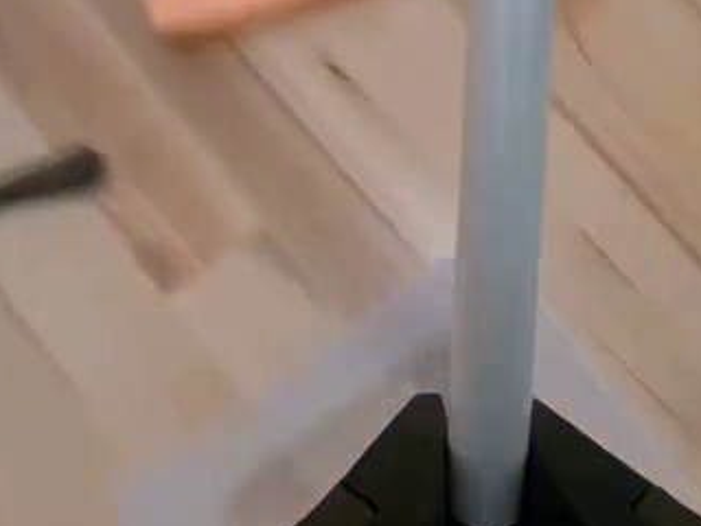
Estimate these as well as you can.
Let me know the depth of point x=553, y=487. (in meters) 0.074
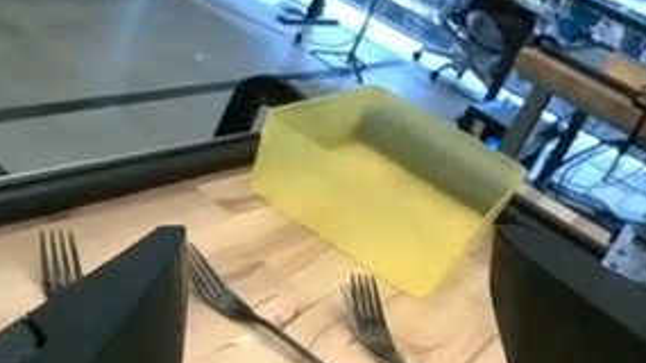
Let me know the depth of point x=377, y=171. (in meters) 0.752
